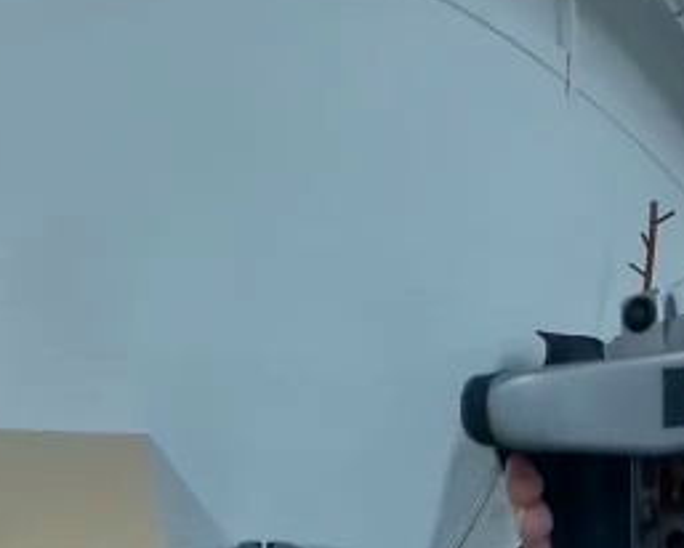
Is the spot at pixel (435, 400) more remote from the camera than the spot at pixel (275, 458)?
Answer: yep
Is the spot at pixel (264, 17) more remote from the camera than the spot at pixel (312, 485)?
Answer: nope
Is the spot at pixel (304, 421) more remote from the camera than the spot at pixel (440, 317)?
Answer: nope
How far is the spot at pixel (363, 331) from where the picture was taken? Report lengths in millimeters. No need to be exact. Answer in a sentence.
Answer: The distance from the camera to the spot at pixel (363, 331) is 1052 mm.
